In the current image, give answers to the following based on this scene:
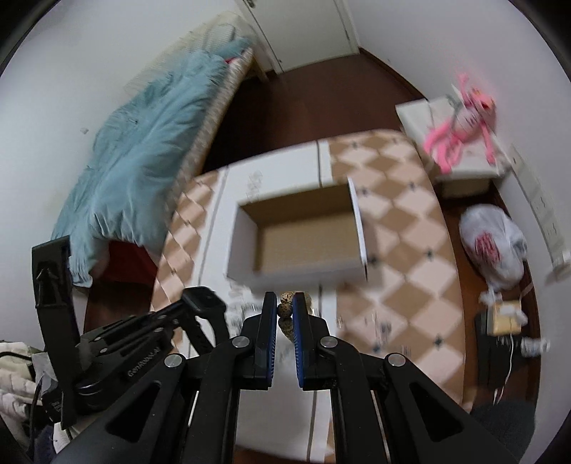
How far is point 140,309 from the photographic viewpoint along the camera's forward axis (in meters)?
1.067

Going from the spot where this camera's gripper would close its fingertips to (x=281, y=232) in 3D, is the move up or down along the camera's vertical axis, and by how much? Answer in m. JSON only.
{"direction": "up", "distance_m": 0.053}

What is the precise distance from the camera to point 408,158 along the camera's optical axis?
333 millimetres

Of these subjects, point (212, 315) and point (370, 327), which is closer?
point (212, 315)

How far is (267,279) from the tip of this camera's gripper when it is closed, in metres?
0.172

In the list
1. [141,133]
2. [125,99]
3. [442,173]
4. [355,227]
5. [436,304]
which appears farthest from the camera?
[125,99]

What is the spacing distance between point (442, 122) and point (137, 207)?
1088 millimetres

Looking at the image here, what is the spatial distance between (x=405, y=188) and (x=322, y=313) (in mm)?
236

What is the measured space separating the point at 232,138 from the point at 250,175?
3.951ft

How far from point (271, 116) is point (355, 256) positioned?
147.6 cm

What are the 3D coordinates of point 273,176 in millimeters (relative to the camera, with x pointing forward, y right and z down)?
(437, -21, -134)

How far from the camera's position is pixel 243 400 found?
0.858ft

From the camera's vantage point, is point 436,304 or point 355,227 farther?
point 355,227

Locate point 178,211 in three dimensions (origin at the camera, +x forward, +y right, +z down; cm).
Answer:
(52.1, -27.3, -8.1)

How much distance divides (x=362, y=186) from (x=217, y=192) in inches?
12.61

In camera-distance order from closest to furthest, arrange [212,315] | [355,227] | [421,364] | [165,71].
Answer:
[212,315] < [421,364] < [355,227] < [165,71]

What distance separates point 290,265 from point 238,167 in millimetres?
295

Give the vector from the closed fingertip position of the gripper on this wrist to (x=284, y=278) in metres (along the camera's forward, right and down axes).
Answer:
(0.166, 0.000, 0.013)

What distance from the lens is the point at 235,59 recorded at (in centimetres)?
118.2

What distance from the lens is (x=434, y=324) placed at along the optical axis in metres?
0.217

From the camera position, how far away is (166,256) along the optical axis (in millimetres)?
462

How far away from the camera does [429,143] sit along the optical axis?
582 millimetres

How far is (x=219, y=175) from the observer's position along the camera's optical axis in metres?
0.516

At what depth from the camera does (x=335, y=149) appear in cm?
40.8

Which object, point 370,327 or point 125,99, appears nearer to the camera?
point 370,327

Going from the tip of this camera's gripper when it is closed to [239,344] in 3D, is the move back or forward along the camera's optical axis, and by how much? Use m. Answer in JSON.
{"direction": "back", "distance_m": 0.054}

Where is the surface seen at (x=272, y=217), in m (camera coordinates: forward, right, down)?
(0.368, -0.019, -0.041)
